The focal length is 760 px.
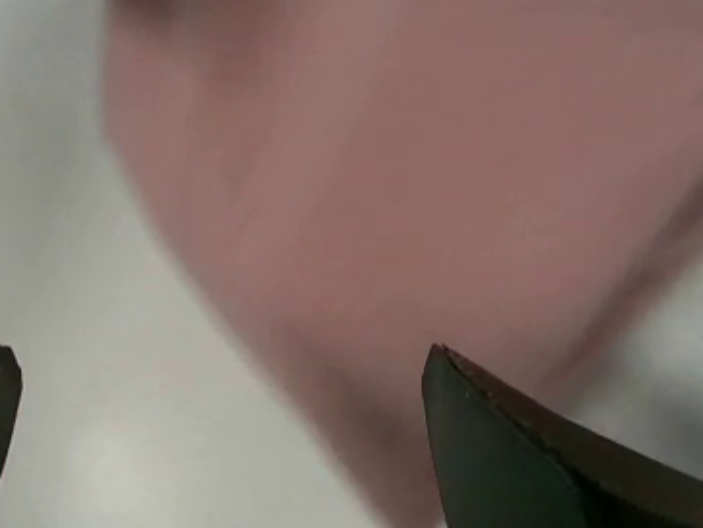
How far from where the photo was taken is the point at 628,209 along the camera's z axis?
0.23 m

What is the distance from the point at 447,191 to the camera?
10.29 inches

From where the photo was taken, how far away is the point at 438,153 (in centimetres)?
26.3

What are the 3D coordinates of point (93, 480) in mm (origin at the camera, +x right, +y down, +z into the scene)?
(-143, 120, 401)

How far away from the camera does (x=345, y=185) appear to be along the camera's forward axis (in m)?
0.28

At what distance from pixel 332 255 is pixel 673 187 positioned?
120 mm

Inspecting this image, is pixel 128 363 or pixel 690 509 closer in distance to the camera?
pixel 690 509

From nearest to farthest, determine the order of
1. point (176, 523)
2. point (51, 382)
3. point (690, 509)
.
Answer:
1. point (690, 509)
2. point (176, 523)
3. point (51, 382)

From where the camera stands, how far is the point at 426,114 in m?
0.26

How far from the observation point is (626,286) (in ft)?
0.76

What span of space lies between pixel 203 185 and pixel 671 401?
7.96 inches

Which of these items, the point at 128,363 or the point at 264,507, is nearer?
the point at 264,507

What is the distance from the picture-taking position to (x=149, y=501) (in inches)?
14.62

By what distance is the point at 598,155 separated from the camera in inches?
9.17

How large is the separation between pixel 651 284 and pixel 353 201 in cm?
10.6

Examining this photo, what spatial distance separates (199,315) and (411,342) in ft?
0.38

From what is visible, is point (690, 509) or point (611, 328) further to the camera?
point (611, 328)

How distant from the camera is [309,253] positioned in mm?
296

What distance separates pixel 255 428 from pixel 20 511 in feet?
0.75

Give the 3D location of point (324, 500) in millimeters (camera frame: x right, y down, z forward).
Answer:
(-11, 94, 301)

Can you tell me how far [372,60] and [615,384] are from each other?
5.37 inches

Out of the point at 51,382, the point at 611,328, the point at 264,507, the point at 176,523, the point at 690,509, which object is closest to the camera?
the point at 690,509

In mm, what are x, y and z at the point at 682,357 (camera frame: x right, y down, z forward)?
(91, 26, 222)
